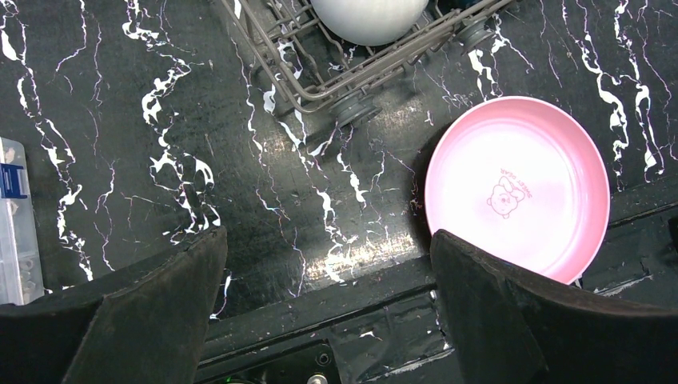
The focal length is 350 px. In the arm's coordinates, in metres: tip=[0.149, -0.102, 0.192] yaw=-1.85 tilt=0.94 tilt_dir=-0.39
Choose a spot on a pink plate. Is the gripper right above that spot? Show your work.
Pink plate: pixel (516, 190)
Where the gripper would land: (300, 223)
Gap right in the picture ≈ 0.222 m
Gap up in the picture ≈ 0.035 m
Picture right, in the arm's axes = (cos(yaw), sin(yaw)) = (cos(-1.85), sin(-1.85)) = (-0.276, -0.961)
Picture up, in the arm's axes = (-sin(yaw), cos(yaw)) = (0.961, -0.276)
Move = gap right × picture right + gap up × picture up = 0.222 × (-0.276, -0.961) + 0.035 × (0.961, -0.276) = (-0.028, -0.223) m
Goal = tip + move = (0.149, -0.102) + (-0.028, -0.223) = (0.121, -0.325) m
Distance to move = √((-0.028)² + (-0.223)²) = 0.225 m
Lined up (within 0.02 m)? 0.225 ≥ 0.02, so no
